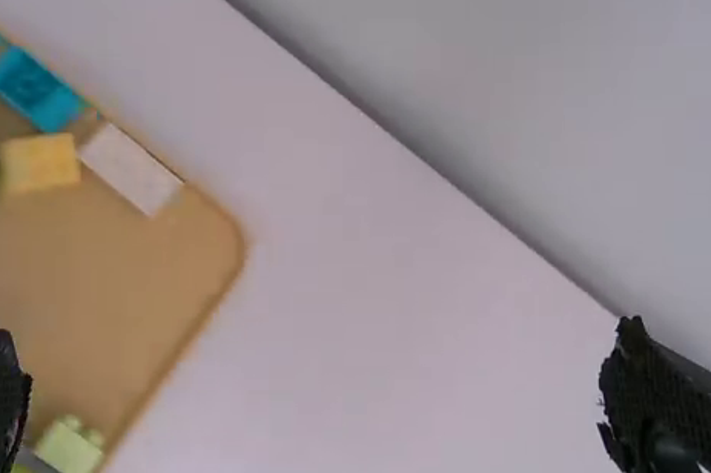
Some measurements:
(1) Is it false that the small pale yellow plastic block located at 36,163 sits right of the photo's centre?
Solution: yes
(2) Compared with panning right, does panning the camera left carry more or less chance of the white plastic block located at 111,152 blocking the middle of the view?
Solution: more
(3) Suppose the picture is rotated 270 degrees clockwise. Is the small pale yellow plastic block located at 36,163 then in the bottom or top half?
Solution: bottom
